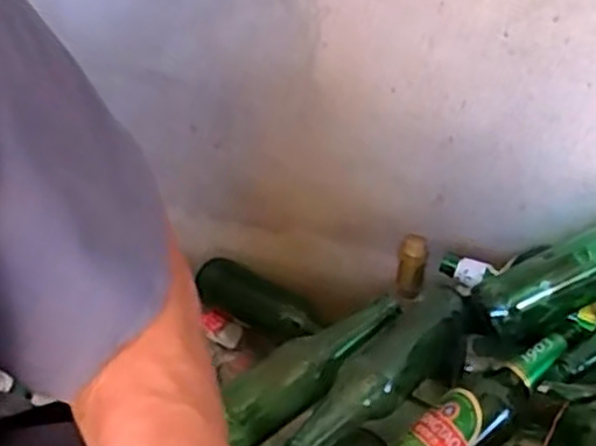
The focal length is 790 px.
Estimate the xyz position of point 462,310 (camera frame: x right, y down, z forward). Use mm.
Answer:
(172, 91, 802)

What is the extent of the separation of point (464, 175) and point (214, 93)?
0.304 metres

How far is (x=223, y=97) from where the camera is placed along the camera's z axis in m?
0.942

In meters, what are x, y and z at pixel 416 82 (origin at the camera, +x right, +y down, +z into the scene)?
(0.129, -0.152, 0.841)

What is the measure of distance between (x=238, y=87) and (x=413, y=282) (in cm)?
30.4

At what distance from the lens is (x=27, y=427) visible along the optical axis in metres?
0.416

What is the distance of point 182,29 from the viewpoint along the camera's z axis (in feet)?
2.995

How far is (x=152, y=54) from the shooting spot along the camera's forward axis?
94.6cm

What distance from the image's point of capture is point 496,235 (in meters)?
0.899

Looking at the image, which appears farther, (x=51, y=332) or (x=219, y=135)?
(x=219, y=135)

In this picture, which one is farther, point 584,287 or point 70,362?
point 584,287

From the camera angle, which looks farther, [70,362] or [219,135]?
[219,135]

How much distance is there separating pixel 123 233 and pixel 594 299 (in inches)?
21.88

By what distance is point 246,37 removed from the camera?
2.907 ft

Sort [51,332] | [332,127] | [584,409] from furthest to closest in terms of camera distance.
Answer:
[332,127] → [584,409] → [51,332]

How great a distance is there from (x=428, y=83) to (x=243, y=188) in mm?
287

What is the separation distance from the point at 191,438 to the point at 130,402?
3.0 cm

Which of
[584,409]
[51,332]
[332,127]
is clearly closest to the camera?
[51,332]

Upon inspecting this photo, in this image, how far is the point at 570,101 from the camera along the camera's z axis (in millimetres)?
778

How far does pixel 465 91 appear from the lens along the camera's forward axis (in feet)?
2.703

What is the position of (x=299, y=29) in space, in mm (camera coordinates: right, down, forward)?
(5, -206, 857)

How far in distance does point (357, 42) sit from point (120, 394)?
576mm

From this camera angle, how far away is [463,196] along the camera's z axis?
0.893 metres
